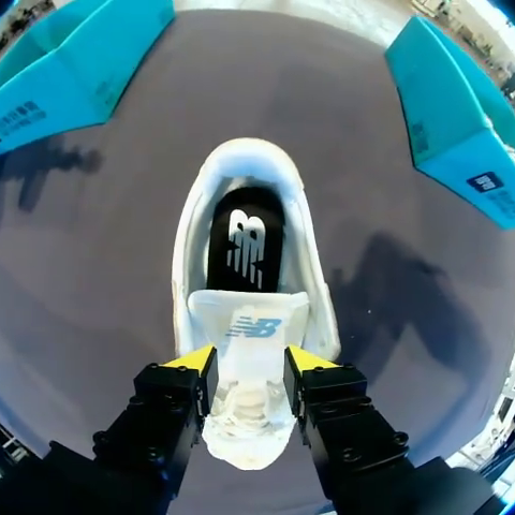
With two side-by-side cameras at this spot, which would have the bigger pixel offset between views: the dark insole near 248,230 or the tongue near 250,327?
the tongue
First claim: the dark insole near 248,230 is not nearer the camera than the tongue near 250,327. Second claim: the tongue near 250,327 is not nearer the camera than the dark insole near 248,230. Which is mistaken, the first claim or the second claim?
the second claim
